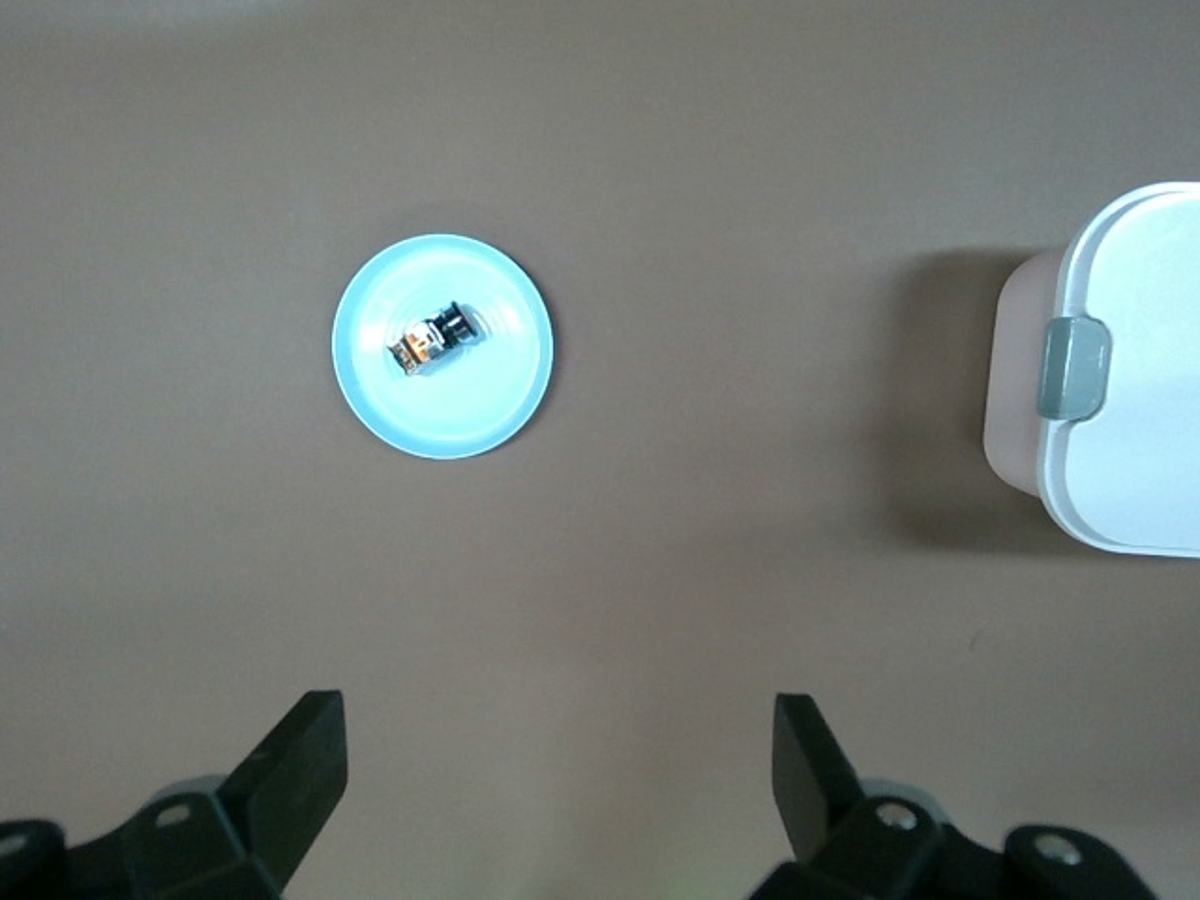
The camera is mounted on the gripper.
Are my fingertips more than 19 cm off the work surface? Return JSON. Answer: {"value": true}
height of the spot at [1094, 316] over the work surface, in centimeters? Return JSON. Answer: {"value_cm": 15}
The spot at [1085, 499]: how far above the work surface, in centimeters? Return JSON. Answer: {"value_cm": 16}
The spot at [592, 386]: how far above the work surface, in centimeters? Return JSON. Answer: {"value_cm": 0}
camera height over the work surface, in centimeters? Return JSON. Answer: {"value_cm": 62}
